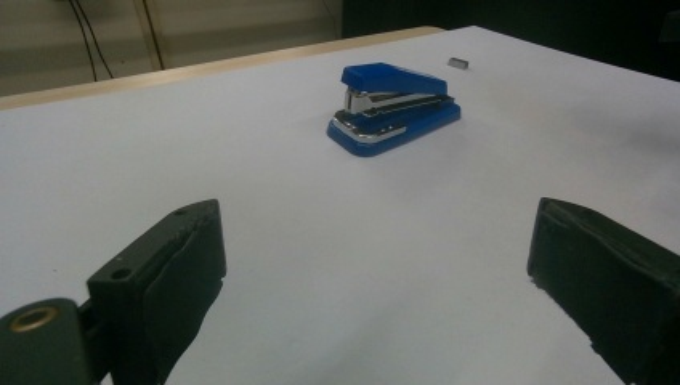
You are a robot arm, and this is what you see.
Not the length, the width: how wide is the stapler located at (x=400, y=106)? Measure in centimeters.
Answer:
6.7 cm
